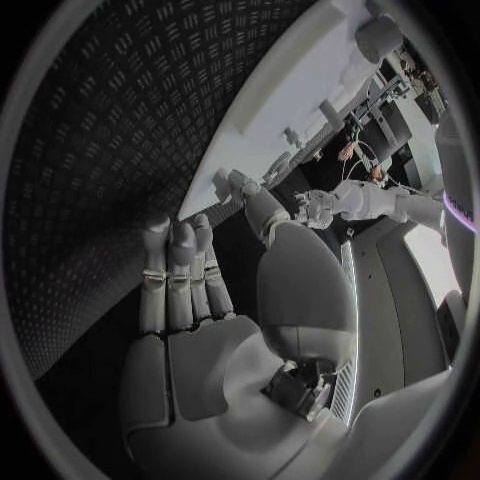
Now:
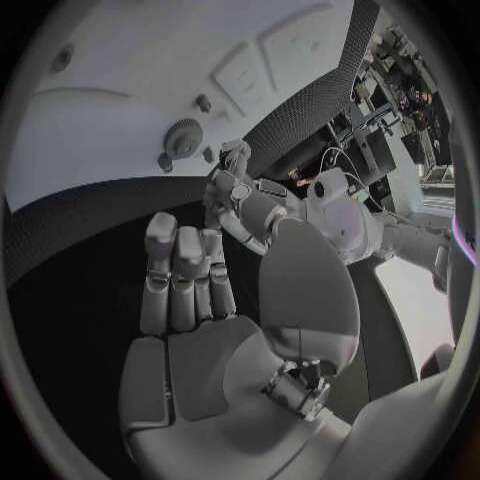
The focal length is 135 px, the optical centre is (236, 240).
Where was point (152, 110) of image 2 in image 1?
[277, 152]
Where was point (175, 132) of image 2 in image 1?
[281, 162]
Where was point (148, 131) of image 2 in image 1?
[269, 163]
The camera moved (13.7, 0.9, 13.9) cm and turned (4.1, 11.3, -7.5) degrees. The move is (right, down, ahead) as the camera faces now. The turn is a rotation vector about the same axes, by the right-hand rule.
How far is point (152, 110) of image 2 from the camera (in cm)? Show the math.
In image 1: (277, 152)
Lens distortion: too large to triangulate
Depth by eye ≈ 10.3 cm
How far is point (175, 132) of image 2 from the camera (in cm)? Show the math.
In image 1: (281, 162)
Lens distortion: too large to triangulate
Depth by eye ≈ 14.3 cm
